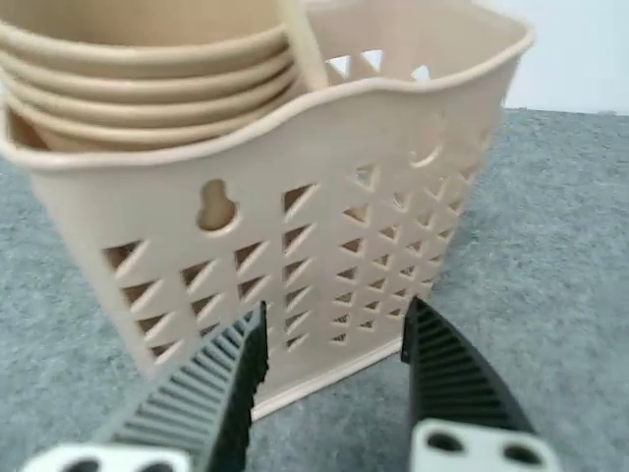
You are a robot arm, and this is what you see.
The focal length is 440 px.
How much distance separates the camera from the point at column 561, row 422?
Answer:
19.9 centimetres
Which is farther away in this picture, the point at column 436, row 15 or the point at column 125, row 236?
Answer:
the point at column 436, row 15
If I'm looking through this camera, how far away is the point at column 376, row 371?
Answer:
21.1 centimetres
